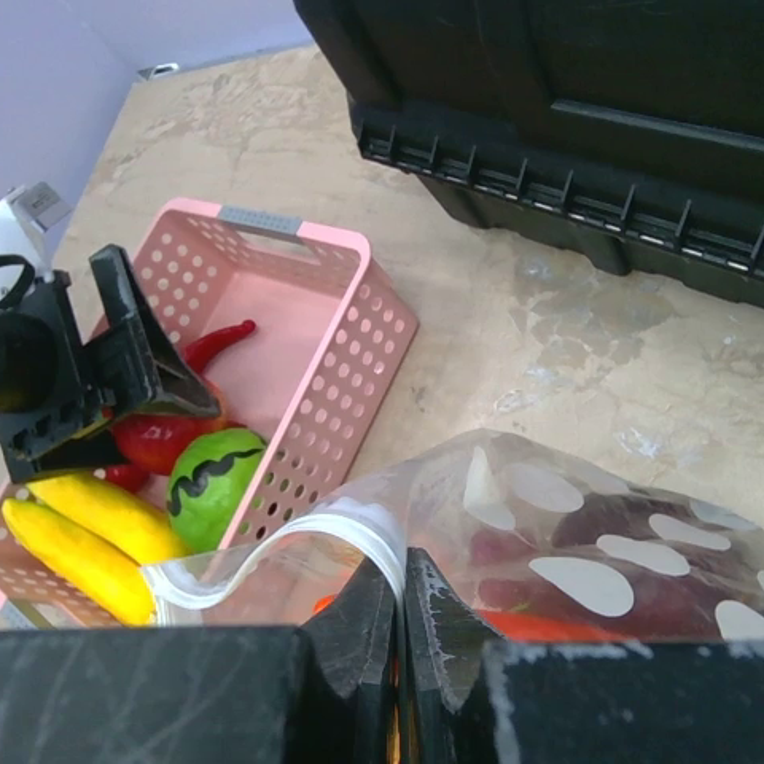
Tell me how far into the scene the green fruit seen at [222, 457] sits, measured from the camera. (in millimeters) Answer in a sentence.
The depth of the green fruit seen at [222, 457] is 397 millimeters.

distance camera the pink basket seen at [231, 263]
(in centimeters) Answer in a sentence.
In this image, the depth of the pink basket seen at [231, 263] is roughly 55.1 centimeters.

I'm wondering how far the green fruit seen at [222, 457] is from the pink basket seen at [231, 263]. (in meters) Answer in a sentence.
The green fruit seen at [222, 457] lies at a distance from the pink basket seen at [231, 263] of about 0.211 meters.

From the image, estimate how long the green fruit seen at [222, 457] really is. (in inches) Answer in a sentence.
The span of the green fruit seen at [222, 457] along its longest direction is 2.7 inches.

